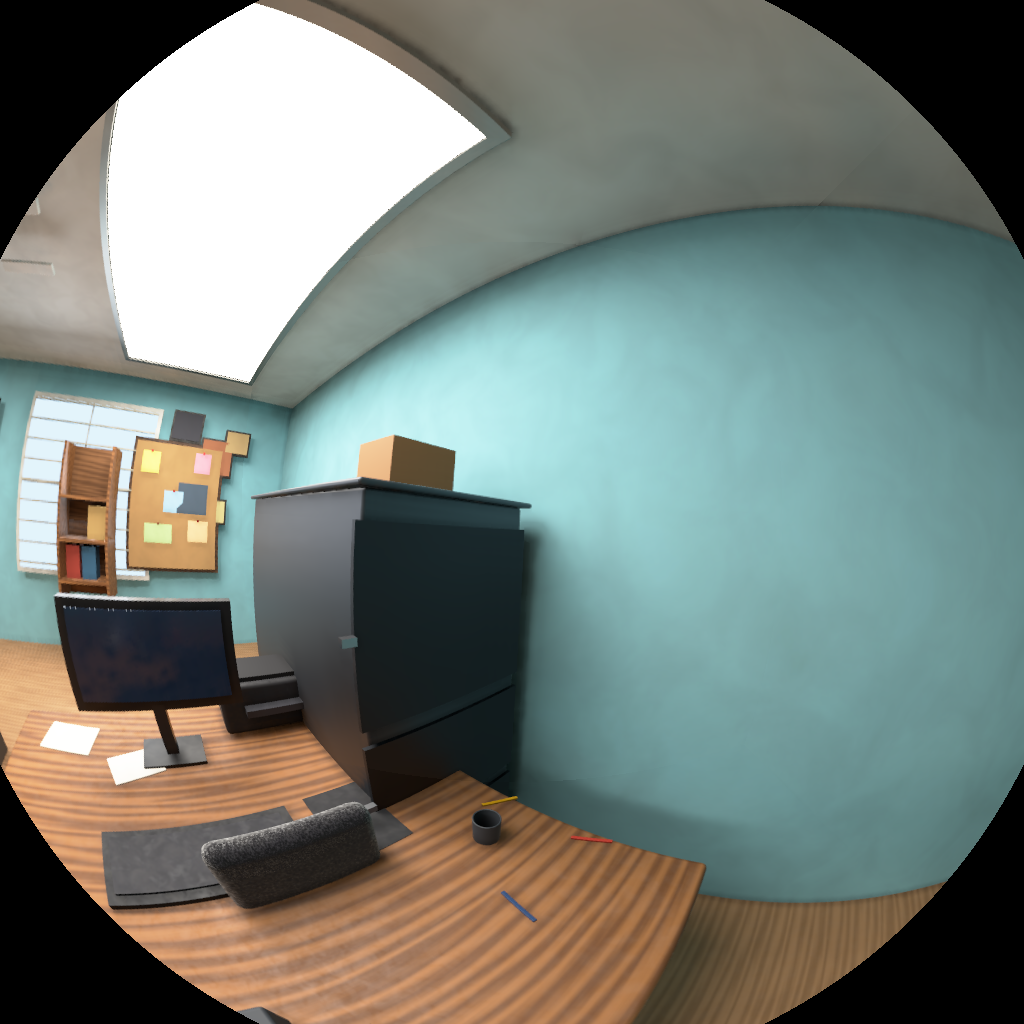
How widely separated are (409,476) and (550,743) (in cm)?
122.6

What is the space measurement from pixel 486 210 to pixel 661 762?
2.353m

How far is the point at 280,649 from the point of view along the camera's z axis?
122.6 cm

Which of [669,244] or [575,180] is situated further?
[669,244]

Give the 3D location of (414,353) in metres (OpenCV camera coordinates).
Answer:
(-0.630, -1.024, 2.003)

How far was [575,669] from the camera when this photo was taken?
1.202 m

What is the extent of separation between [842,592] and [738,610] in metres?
0.361

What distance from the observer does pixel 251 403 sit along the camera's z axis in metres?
3.220

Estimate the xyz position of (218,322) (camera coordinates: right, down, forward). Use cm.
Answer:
(-214.2, -138.3, 158.3)

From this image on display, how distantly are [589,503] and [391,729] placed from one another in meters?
0.995

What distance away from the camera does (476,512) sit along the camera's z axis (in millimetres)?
1089

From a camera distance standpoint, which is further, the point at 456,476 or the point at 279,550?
the point at 456,476

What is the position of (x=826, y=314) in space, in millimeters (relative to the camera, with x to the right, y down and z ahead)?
(1086, -682, 687)

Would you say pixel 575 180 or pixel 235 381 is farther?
pixel 235 381

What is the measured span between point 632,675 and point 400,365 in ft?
7.230

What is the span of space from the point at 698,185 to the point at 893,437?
3.874 feet

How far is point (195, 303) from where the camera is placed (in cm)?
128.9

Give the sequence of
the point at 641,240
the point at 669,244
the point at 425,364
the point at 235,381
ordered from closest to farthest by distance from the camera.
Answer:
the point at 669,244, the point at 641,240, the point at 425,364, the point at 235,381

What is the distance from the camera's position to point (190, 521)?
2571mm

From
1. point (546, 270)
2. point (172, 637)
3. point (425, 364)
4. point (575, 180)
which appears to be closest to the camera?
point (172, 637)

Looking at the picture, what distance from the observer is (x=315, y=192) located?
2.724 feet

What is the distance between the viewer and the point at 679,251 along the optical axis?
3.336 feet

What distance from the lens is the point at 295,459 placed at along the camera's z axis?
10.879 feet
